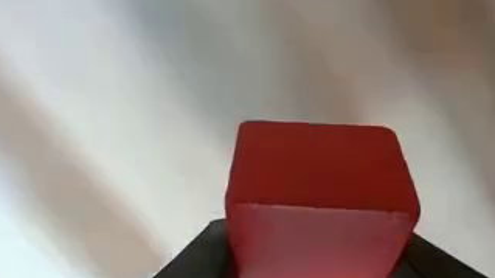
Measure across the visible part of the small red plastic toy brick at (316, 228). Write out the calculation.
Actual size ~ 2.9 cm
Edge pixels: (227, 224), (413, 233)
Apparent size = sqrt((413 - 227)**2 + (233 - 224)**2) = 186 px
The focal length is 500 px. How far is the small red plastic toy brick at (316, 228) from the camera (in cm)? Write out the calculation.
Distance from the camera = focal length * actual size / apparent size = 500 * 2.9 / 186 = 7.8 cm
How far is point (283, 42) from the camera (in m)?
0.13
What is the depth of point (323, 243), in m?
0.08
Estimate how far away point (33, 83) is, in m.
0.15
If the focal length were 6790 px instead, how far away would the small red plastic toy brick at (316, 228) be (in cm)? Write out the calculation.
Distance from the camera = focal length * actual size / apparent size = 6790 * 2.9 / 186 = 105.9 cm
